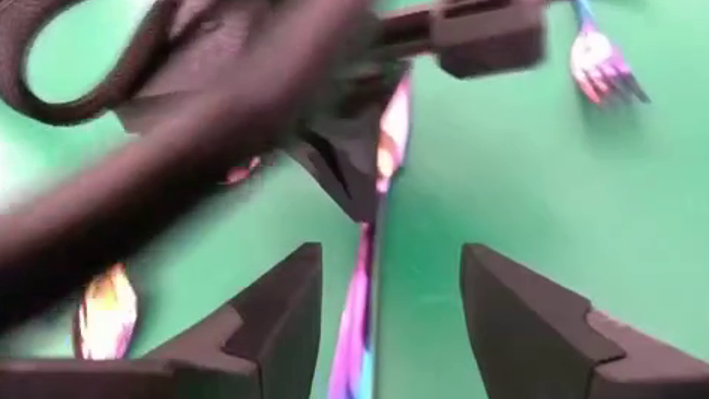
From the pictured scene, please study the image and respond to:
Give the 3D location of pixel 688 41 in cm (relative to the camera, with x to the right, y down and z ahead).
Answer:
(16.8, -7.9, 24.0)

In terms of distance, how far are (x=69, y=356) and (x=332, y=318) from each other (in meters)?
0.162

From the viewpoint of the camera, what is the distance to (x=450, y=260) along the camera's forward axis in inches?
9.10

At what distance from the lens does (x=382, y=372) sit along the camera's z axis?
21.7 cm

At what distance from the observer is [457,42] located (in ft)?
0.488

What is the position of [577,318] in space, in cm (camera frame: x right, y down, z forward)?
(3.3, 1.7, 7.2)

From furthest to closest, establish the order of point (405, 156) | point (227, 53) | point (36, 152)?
point (36, 152) → point (405, 156) → point (227, 53)

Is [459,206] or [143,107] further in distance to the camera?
[459,206]

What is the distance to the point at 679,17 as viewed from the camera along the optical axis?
0.814 ft

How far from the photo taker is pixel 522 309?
0.078 metres

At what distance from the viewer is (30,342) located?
0.295 metres

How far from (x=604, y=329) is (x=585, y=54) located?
8.82 inches

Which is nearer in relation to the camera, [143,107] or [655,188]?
[143,107]

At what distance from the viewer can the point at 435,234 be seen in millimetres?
240

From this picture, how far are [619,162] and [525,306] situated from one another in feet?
0.588

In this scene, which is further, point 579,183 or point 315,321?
point 579,183

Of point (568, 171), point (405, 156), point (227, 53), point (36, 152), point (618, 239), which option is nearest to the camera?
point (227, 53)

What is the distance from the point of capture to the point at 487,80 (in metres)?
0.272

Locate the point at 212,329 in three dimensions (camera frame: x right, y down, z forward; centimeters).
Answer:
(-1.9, 1.7, 6.6)

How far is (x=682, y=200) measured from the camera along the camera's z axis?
20.7 centimetres

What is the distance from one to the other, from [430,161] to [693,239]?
120 mm

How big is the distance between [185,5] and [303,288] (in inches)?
4.61
